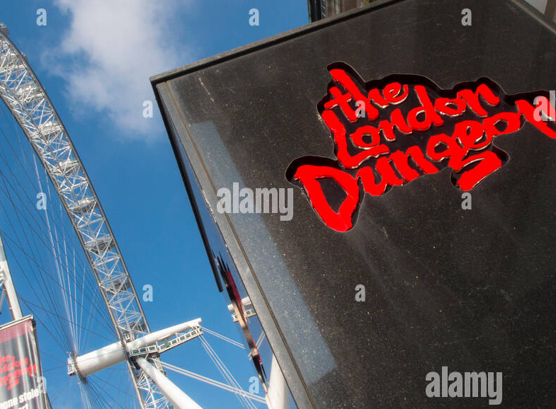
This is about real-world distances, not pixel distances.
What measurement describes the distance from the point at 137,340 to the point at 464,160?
85.3ft

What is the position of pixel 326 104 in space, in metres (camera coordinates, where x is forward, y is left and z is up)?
(4.62, -0.42, 0.85)

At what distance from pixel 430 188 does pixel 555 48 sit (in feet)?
6.42

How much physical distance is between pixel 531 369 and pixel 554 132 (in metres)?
2.11

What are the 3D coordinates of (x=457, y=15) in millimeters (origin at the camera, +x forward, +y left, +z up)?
(5350, -1748, 1831)

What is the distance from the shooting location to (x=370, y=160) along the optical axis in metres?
4.21

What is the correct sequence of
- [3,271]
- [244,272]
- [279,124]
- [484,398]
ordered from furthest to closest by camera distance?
[3,271] > [279,124] > [244,272] > [484,398]

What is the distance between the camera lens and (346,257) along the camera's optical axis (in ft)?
11.9

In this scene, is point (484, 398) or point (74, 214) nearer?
point (484, 398)

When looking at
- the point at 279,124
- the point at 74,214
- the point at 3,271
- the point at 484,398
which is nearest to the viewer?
the point at 484,398

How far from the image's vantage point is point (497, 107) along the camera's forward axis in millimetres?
4483

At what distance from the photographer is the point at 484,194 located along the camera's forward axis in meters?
3.98

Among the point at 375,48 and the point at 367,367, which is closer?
the point at 367,367

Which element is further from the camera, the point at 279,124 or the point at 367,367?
the point at 279,124

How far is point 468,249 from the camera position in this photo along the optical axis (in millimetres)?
3643

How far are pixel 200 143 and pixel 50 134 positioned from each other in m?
27.9

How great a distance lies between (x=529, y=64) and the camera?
4731 millimetres

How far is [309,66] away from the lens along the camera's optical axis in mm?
4973

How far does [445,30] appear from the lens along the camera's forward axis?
5203 millimetres

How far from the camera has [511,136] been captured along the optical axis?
170 inches

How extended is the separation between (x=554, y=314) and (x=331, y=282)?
1.37 metres

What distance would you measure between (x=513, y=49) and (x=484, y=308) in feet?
8.75

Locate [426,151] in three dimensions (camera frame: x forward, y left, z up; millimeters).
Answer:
(4248, -1163, 409)
